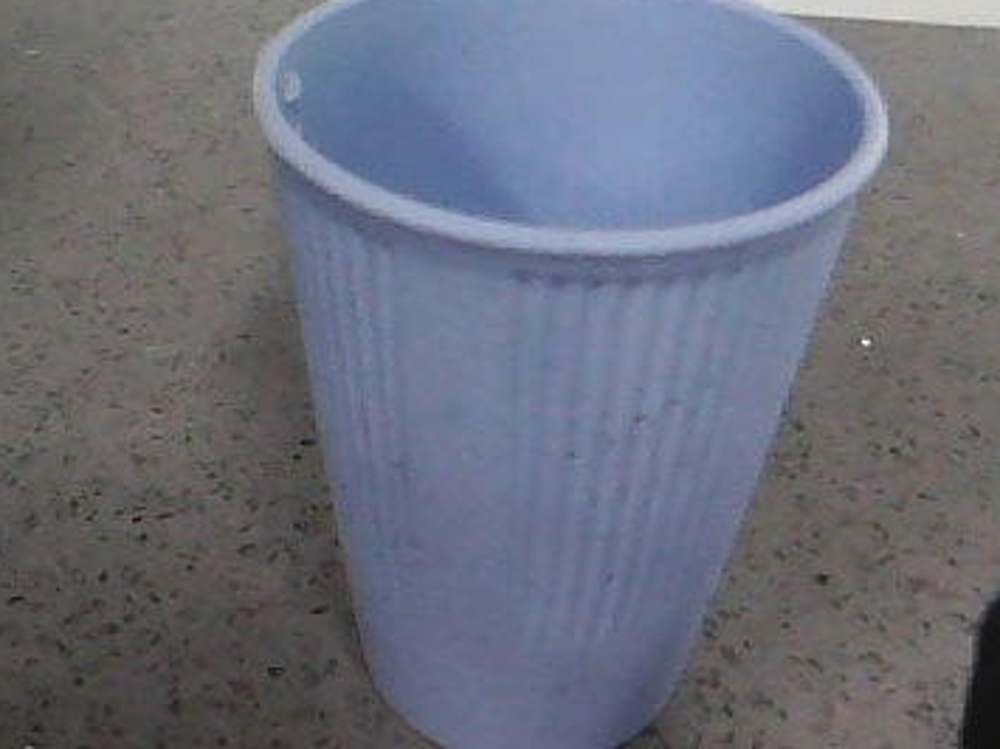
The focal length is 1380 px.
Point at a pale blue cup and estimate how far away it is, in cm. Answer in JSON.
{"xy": [567, 359], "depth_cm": 15.6}
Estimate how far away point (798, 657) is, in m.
0.242
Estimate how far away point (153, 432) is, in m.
0.283
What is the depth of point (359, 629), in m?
0.228
